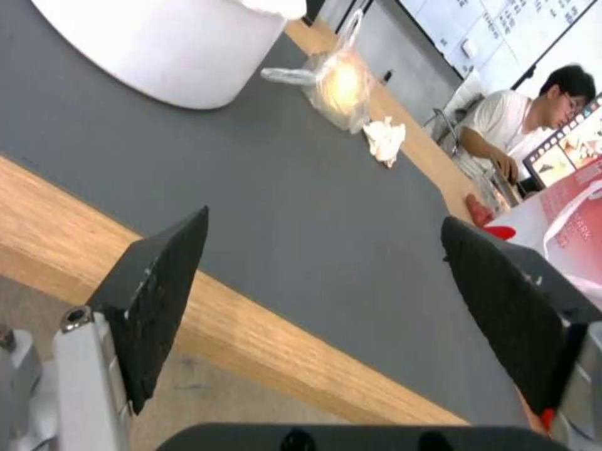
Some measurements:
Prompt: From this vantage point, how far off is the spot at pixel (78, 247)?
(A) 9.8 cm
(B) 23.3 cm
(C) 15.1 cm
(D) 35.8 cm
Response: (C) 15.1 cm

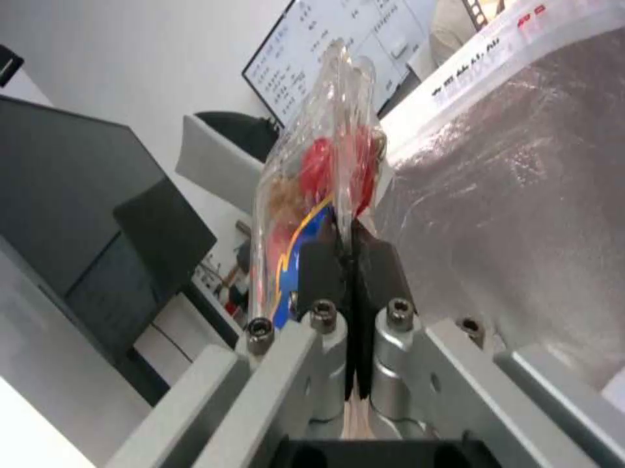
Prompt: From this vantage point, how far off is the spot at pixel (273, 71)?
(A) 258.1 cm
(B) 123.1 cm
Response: (A) 258.1 cm

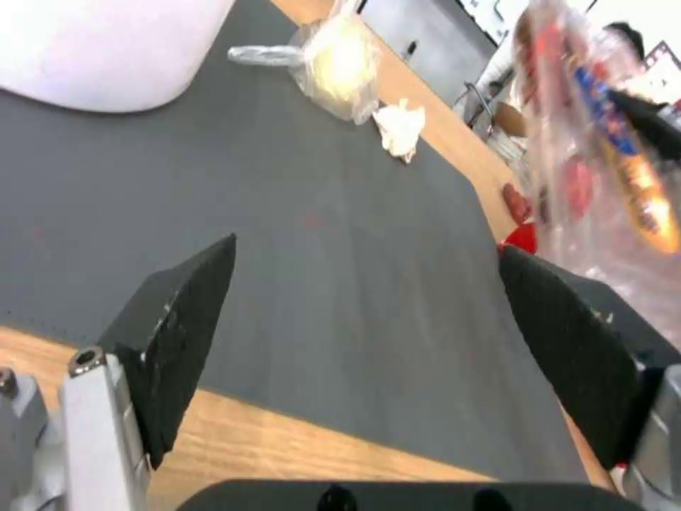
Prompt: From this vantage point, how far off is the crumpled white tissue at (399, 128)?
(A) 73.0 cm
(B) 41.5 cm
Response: (B) 41.5 cm

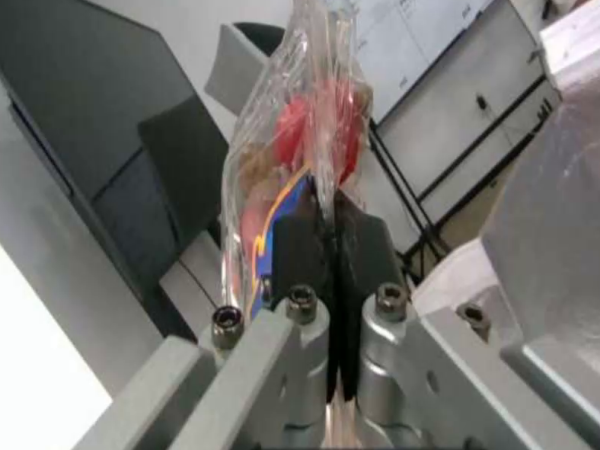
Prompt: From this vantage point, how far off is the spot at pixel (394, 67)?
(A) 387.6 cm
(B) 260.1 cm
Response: (B) 260.1 cm

